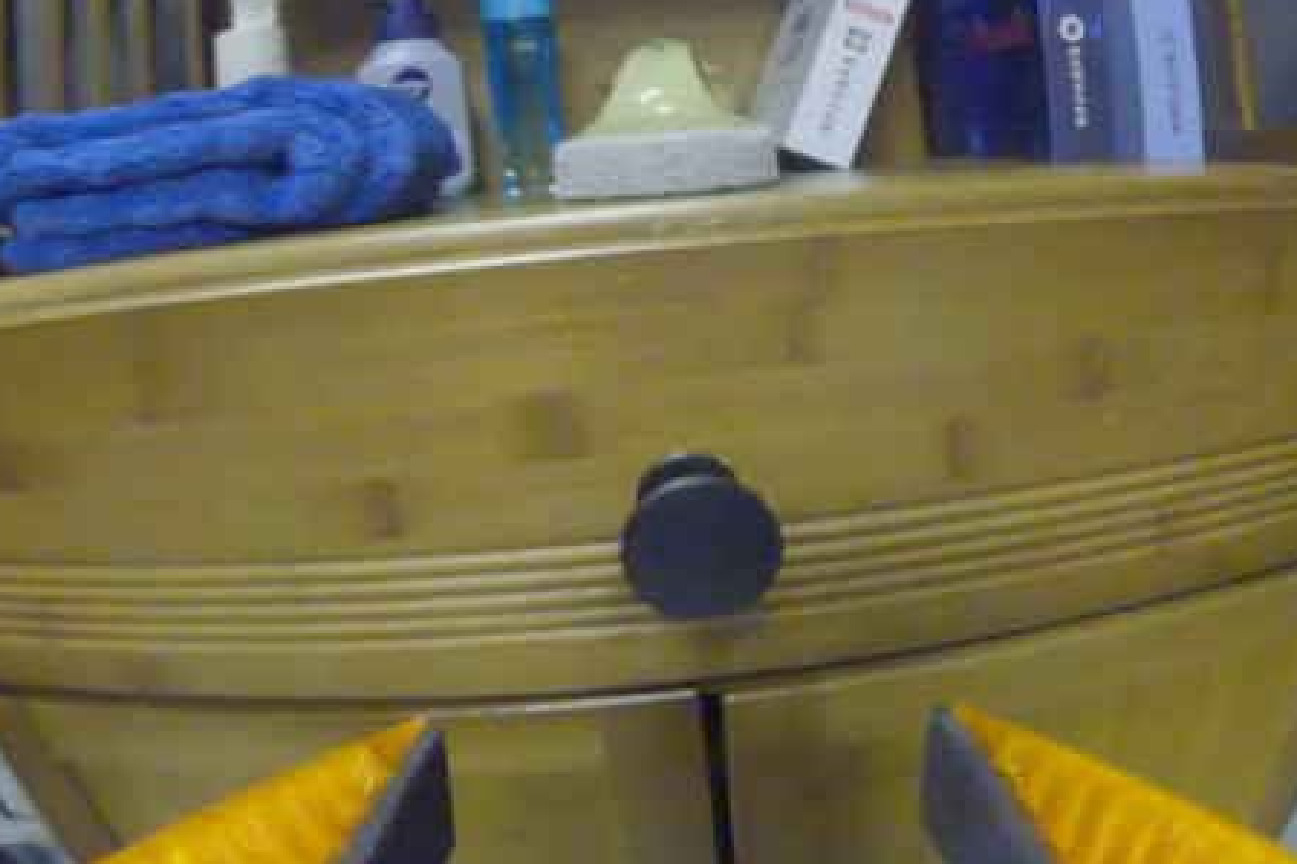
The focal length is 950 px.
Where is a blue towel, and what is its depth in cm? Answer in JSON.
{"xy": [284, 154], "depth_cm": 28.4}
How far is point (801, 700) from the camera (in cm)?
27.0
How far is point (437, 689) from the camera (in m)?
0.26
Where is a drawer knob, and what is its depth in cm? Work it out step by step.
Position in the image: (697, 530)
Edge pixels: (622, 536), (781, 536)
Span in pixels = 781 - 622 = 159 px
Real span: about 3.7 cm
Distance = focal length * real span / span in pixels = 950 * 3.7 / 159 = 22.1 cm
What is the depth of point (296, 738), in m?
0.26
